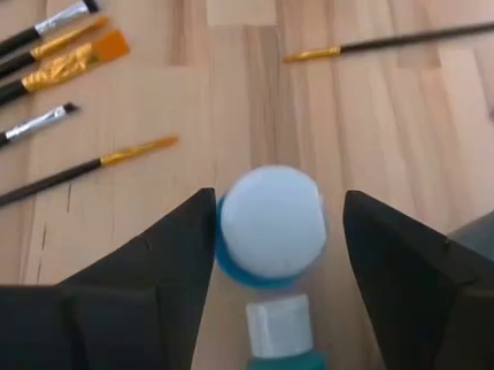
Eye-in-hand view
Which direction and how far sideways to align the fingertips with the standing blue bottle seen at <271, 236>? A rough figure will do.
left by 5 mm

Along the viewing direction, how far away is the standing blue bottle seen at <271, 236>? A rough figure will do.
94 mm

